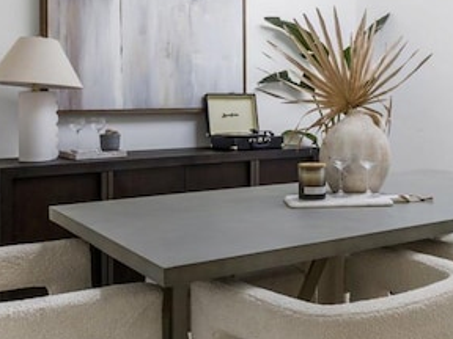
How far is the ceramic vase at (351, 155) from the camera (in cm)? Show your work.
Edge pixels: (354, 110), (354, 192)
True size: about 28.0 cm
Apparent size = 192 - 110 = 82 px
Focal length: about 620 px
Distance = focal length * true size / apparent size = 620 * 28.0 / 82 = 211.7 cm
